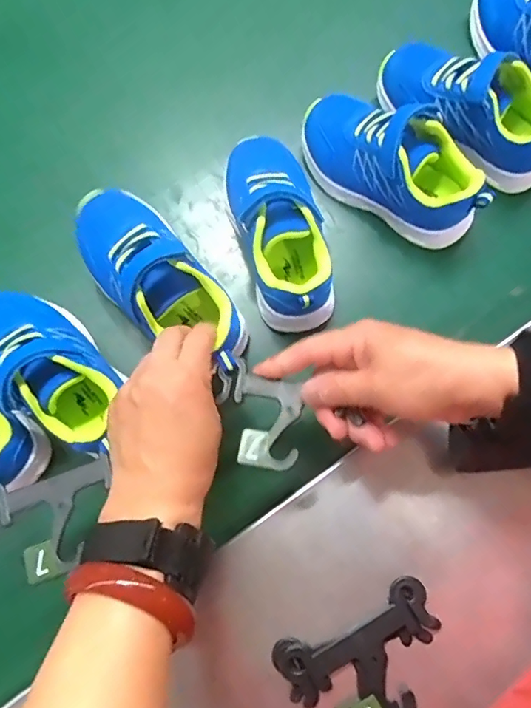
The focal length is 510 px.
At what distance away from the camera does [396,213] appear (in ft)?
1.355

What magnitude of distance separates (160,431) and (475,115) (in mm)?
344

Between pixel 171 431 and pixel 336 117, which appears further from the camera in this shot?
pixel 336 117

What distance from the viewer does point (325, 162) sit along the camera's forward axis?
43.2cm

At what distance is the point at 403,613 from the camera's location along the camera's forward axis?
33.5cm

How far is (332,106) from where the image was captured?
433 millimetres

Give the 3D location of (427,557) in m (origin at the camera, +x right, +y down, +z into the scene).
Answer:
(0.120, 0.152, 0.379)

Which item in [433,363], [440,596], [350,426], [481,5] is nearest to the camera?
[433,363]

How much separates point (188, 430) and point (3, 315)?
0.673ft

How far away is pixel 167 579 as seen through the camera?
0.256 meters

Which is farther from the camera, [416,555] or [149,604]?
[416,555]

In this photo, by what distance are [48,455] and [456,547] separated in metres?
0.315

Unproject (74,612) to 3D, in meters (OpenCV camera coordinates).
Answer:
(-0.092, 0.125, 0.246)

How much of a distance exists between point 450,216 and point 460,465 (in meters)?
0.191

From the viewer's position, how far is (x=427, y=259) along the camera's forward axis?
440mm

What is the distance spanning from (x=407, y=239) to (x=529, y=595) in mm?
285

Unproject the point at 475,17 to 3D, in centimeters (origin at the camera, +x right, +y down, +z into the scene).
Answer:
(19.6, -31.5, 47.5)

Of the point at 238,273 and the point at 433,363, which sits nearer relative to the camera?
the point at 433,363

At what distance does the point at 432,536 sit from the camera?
0.382 metres

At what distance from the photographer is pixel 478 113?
0.400 m

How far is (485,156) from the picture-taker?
1.390 feet

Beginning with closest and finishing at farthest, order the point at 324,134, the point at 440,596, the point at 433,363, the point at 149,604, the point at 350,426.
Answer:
the point at 149,604, the point at 433,363, the point at 350,426, the point at 440,596, the point at 324,134

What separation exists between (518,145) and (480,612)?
35.2cm
